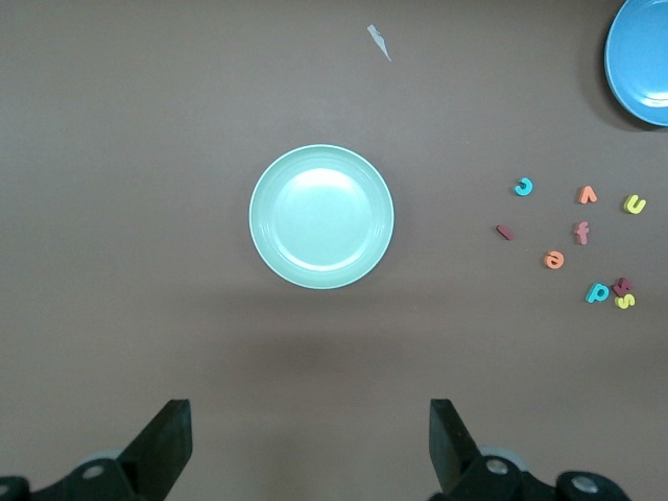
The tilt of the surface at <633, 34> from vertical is 81°.
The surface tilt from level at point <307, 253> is 1°.
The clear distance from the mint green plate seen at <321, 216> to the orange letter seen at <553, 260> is 9.2 in.
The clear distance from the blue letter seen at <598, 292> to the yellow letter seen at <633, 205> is 4.4 in.
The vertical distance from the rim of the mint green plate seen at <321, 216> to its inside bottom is 0.7 in.
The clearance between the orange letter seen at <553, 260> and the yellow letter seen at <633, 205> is 4.4 in.
